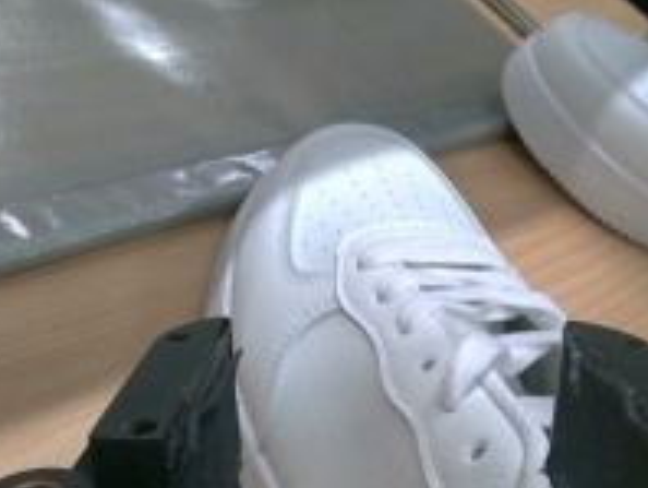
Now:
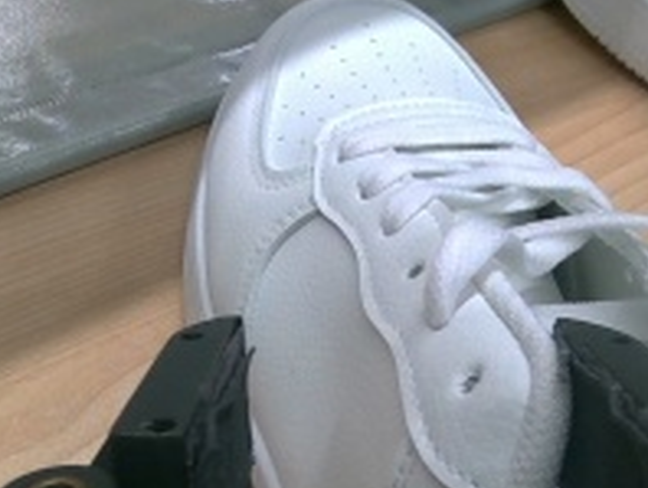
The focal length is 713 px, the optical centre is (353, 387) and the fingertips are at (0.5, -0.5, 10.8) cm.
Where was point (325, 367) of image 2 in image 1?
[347, 434]
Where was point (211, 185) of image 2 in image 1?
[239, 274]
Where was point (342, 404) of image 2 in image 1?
[363, 465]
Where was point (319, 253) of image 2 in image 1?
[341, 342]
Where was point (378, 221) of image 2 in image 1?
[393, 322]
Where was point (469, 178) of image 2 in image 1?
[462, 293]
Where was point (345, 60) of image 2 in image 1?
[356, 183]
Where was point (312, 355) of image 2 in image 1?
[336, 424]
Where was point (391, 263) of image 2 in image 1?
[407, 357]
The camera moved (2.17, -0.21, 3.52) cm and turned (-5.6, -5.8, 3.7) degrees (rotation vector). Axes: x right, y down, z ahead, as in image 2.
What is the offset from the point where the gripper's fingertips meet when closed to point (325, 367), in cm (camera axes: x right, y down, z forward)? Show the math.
Match in image 1: (347, 434)
Lens distortion: small
With the camera's turn undone = (347, 434) rotated by (5.6, 5.8, -3.7) degrees = (420, 362)
Shift in x = 420 − 325 = 95 px
Pixels from centre = 420 − 353 = 67 px
Depth = (focal length × move right − pixels from centre × move ahead) ÷ shift = (713 × 2.17 − 67 × 3.52) ÷ 95 = (1547.21 − 235.84) ÷ 95 = 1311.37 ÷ 95 = 13.8 cm
Right of the camera = (x − centre x) × depth ÷ focal length = (325 − 353) × 13.8 ÷ 713 = -0.5 cm
Down from the camera = (y − centre y) × depth ÷ focal length = (367 − 387) × 13.8 ÷ 713 = -0.4 cm
From the fingertips = (right, down, depth) − fingertips = (-0.5, -0.4, 13.8) − (0.5, -0.5, 10.8) = (-1.0, 0.1, 3.0) cm
Between the fingers? no
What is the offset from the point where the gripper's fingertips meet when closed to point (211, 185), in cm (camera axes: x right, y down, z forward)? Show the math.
Match in image 1: (239, 274)
Lens distortion: small
With the camera's turn undone = (239, 274) rotated by (5.6, 5.8, -3.7) degrees = (301, 208)
Shift in x = 301 − 211 = 90 px
Pixels from centre = 301 − 353 = -52 px
Depth = (focal length × move right − pixels from centre × move ahead) ÷ shift = (713 × 2.17 − (-52) × 3.52) ÷ 90 = (1547.21 − (-183.04)) ÷ 90 = 1730.25 ÷ 90 = 19.2 cm
Right of the camera = (x − centre x) × depth ÷ focal length = (211 − 353) × 19.2 ÷ 713 = -3.8 cm
Down from the camera = (y − centre y) × depth ÷ focal length = (185 − 387) × 19.2 ÷ 713 = -5.4 cm
From the fingertips = (right, down, depth) − fingertips = (-3.8, -5.4, 19.2) − (0.5, -0.5, 10.8) = (-4.3, -4.9, 8.4) cm
Between the fingers? no
